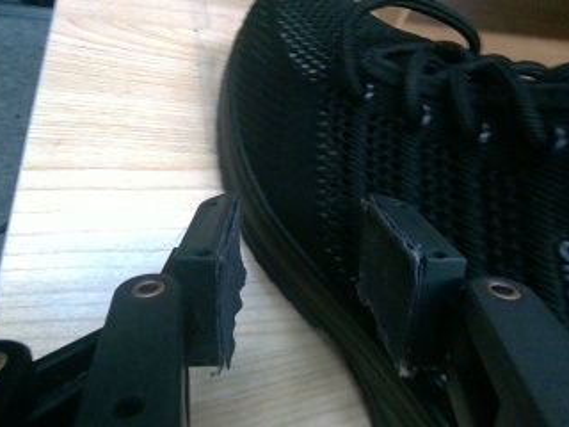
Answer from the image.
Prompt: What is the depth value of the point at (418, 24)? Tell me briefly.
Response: The camera is 277 millimeters from the point at (418, 24).

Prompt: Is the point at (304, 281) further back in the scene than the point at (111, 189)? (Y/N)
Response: N

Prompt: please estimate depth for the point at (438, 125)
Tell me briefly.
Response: About 112 millimeters.

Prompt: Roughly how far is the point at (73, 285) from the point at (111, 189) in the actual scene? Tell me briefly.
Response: Straight line: 44 millimeters.

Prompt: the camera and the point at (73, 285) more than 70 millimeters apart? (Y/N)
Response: Y

